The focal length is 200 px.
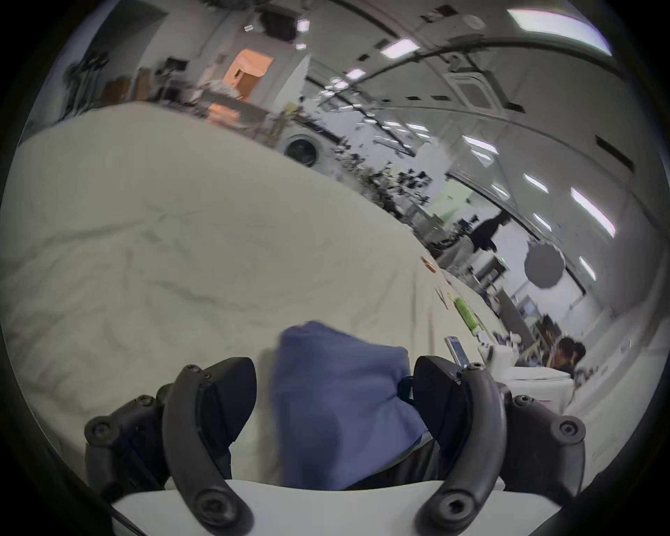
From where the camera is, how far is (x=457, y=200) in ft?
15.302

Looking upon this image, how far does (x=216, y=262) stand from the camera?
0.230 m

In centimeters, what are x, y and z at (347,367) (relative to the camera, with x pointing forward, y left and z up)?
(22.1, -1.5, -12.0)

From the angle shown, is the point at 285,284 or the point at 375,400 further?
the point at 285,284

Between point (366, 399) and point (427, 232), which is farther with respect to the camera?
point (427, 232)

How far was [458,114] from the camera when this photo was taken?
4881 mm

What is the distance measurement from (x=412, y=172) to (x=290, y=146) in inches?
194.46

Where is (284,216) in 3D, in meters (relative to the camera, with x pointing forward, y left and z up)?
(0.431, 0.115, 0.118)

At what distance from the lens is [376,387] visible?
8.81 inches

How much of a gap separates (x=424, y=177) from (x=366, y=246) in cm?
514.0

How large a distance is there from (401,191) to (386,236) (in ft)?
15.905

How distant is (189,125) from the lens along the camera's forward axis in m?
0.535

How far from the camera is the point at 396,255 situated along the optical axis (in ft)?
2.327

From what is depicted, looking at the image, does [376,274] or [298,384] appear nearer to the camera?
[298,384]

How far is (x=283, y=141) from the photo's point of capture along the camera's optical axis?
171.3cm

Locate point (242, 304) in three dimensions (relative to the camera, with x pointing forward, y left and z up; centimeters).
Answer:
(21.5, 11.0, -4.3)

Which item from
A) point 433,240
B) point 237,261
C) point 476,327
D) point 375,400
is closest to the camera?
point 375,400

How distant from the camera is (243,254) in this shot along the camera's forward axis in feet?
0.897

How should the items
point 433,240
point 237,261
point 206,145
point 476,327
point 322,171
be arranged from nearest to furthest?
1. point 237,261
2. point 206,145
3. point 476,327
4. point 322,171
5. point 433,240

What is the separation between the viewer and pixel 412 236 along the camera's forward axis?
4.152 ft

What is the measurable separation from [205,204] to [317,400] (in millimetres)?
352

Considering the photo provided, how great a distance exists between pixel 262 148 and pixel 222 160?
43.4 cm

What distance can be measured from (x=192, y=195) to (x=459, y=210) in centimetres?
585.7
